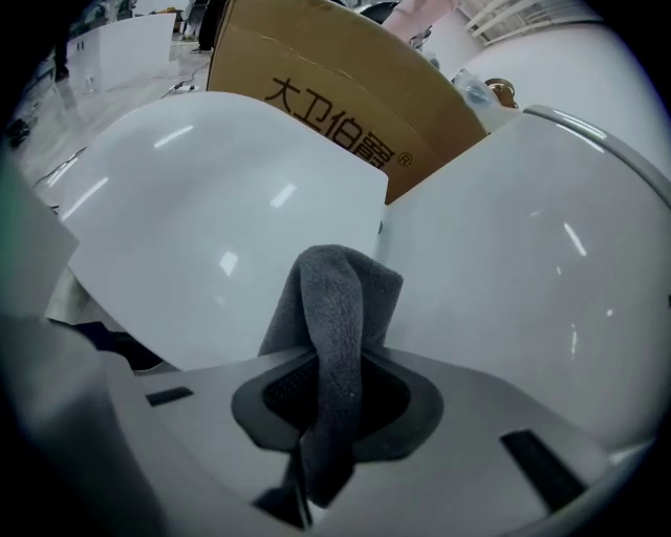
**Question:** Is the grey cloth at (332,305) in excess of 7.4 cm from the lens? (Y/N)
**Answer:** Y

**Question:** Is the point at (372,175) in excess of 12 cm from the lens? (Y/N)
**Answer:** Y

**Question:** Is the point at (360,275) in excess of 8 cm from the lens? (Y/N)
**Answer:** Y

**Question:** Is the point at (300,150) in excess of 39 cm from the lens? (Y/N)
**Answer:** N

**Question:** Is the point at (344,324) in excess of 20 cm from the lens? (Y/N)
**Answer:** N

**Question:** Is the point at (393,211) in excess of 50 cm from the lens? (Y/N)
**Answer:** N

